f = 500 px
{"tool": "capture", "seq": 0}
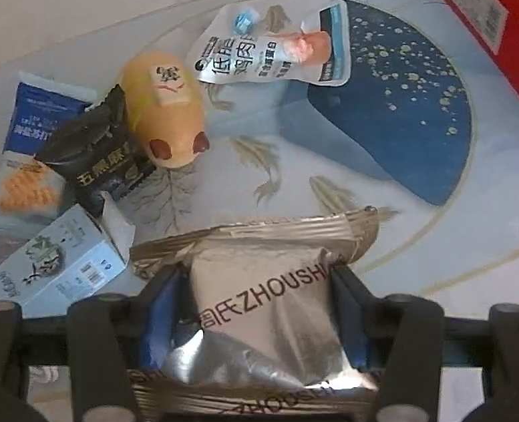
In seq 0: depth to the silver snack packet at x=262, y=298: 13 centimetres.
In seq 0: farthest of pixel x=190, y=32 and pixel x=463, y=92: Pixel x=190, y=32.
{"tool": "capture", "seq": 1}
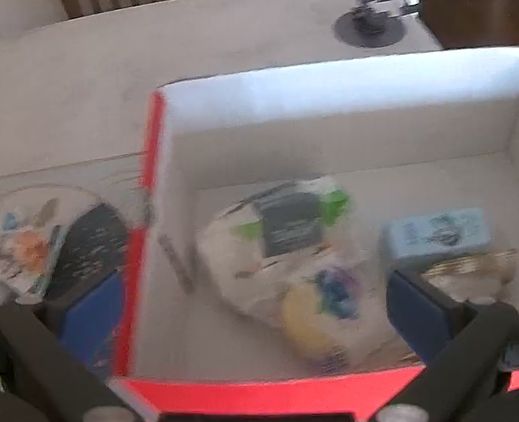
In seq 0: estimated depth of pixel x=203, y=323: 13 centimetres.
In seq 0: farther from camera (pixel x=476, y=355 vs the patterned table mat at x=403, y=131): The patterned table mat at x=403, y=131.
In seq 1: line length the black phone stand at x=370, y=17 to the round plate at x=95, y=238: 34 centimetres.
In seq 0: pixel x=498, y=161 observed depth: 26 centimetres.
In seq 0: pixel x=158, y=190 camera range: 29 centimetres.
